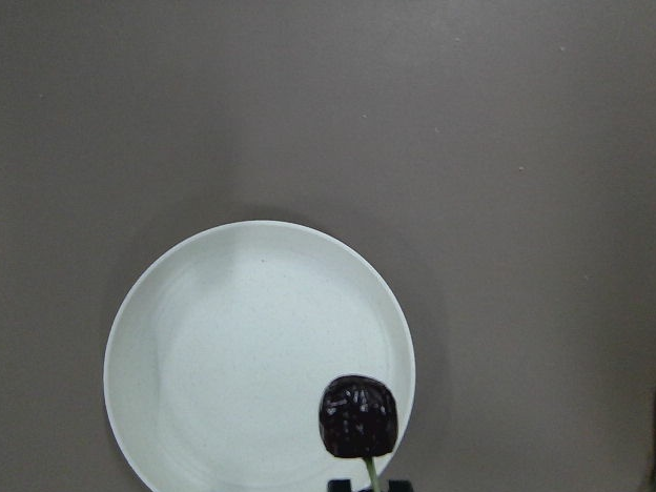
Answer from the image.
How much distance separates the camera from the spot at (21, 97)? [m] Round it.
The spot at (21, 97) sits about 0.33 metres away.

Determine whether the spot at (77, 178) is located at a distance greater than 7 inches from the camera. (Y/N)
Y.

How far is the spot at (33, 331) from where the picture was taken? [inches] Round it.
I'd estimate 13 inches.

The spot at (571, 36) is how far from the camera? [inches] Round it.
Close to 14 inches.

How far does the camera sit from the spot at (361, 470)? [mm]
331 millimetres or so.

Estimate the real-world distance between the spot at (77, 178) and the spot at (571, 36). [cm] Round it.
Roughly 37 centimetres in a straight line.

